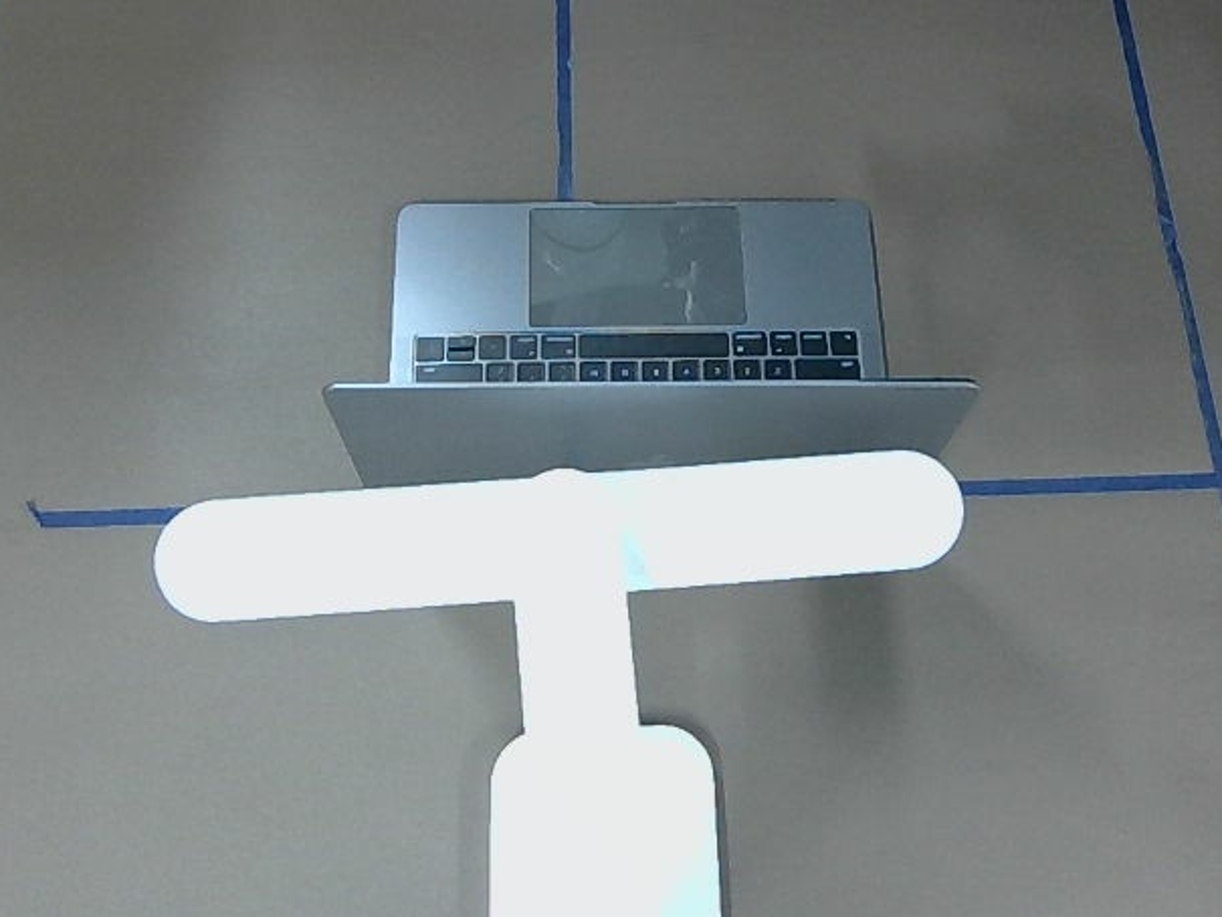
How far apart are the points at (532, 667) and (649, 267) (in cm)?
47.0
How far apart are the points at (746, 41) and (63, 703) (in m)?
0.602
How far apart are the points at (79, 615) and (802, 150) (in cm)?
53.3
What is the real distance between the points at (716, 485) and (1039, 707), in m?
0.405
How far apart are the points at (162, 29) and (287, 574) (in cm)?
61.4
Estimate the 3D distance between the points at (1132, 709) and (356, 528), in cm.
51.9
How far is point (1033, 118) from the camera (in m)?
0.964
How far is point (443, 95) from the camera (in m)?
0.949
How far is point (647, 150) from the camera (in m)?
0.935
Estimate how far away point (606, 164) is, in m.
0.930
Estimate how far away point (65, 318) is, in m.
0.873
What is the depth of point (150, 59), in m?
0.951
